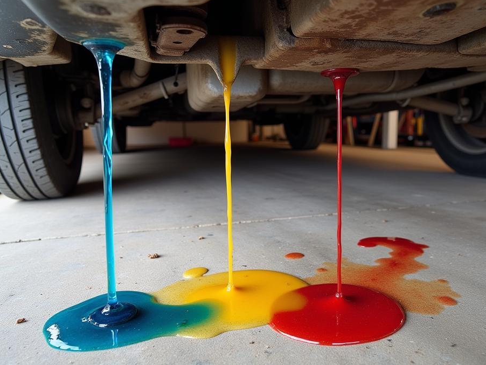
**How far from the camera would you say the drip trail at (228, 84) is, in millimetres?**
675 millimetres

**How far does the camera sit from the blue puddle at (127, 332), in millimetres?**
507 millimetres

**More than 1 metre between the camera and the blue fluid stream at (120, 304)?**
no

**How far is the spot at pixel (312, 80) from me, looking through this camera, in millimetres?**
873 millimetres

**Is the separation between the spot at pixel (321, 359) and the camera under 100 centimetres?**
yes

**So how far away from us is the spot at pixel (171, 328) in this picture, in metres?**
0.513 metres

